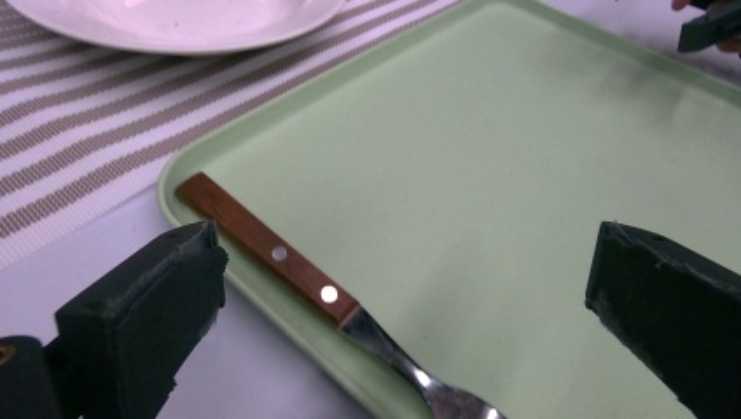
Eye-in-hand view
<question>Cropping away the half of the image without the brown wooden handle, which half would be kept, right or left?</question>
<answer>Left</answer>
<question>If arms enter from the left and right edges of the photo and the nearer arm always does the grasp, should the left arm take the white plate near <165, 27>?</question>
<answer>Yes</answer>
